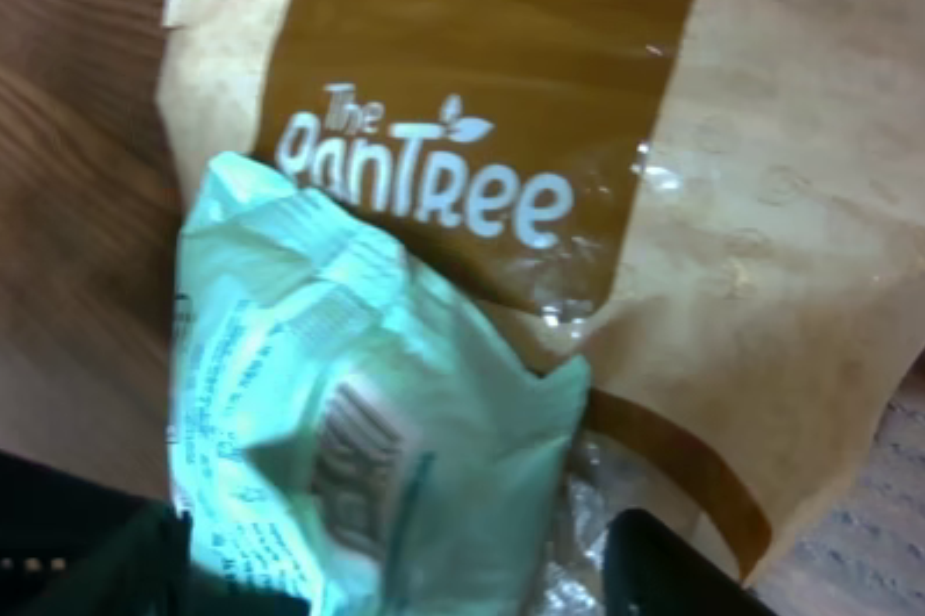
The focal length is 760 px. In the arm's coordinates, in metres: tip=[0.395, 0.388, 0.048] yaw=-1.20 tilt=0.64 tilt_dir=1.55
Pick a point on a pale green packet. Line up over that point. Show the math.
Pale green packet: pixel (373, 433)
Going straight down, the gripper lands at: (467, 503)
Error right in the image ≈ -0.013 m
Error up in the image ≈ 0.008 m
Image right, in the arm's axes = (cos(yaw), sin(yaw)) = (cos(-1.20), sin(-1.20)) = (0.362, -0.932)
Image up, in the arm's axes = (-sin(yaw), cos(yaw)) = (0.932, 0.362)
Move = error right * image right + error up * image up = -0.013 * (0.362, -0.932) + 0.008 * (0.932, 0.362) = (0.003, 0.015) m
Goal = tip + move = (0.395, 0.388) + (0.003, 0.015) = (0.398, 0.403) m
Length of the move = sqrt(0.003^2 + 0.015^2) = 0.015 m
Lined up before moving (within 0.02 m)? 0.015 < 0.02, so yes
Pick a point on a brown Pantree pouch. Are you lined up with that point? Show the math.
Brown Pantree pouch: pixel (689, 96)
Going straight down, the gripper lands at: (467, 503)
Error right in the image ≈ 0.021 m
Error up in the image ≈ 0.056 m
Image right, in the arm's axes = (cos(yaw), sin(yaw)) = (cos(-1.20), sin(-1.20)) = (0.362, -0.932)
Image up, in the arm's axes = (-sin(yaw), cos(yaw)) = (0.932, 0.362)
Move = error right * image right + error up * image up = 0.021 * (0.362, -0.932) + 0.056 * (0.932, 0.362) = (0.060, 0.001) m
Goal = tip + move = (0.395, 0.388) + (0.060, 0.001) = (0.455, 0.389) m
Length of the move = sqrt(0.060^2 + 0.001^2) = 0.060 m
Lined up (within 0.02 m)? 0.060 >= 0.02, so no
